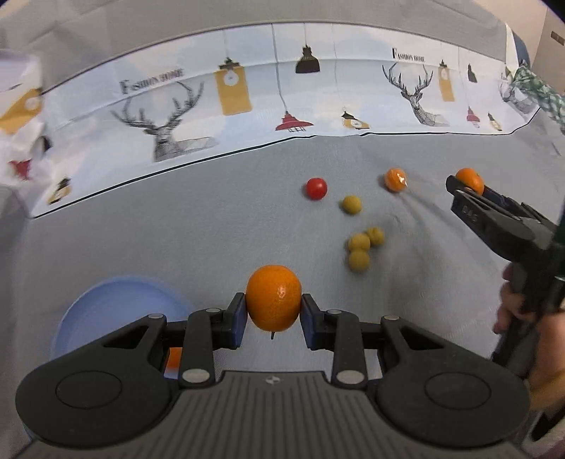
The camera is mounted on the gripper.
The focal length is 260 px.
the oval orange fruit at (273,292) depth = 13 cm
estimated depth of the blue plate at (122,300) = 26 cm
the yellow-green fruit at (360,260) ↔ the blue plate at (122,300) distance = 28 cm
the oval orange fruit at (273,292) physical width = 3 cm
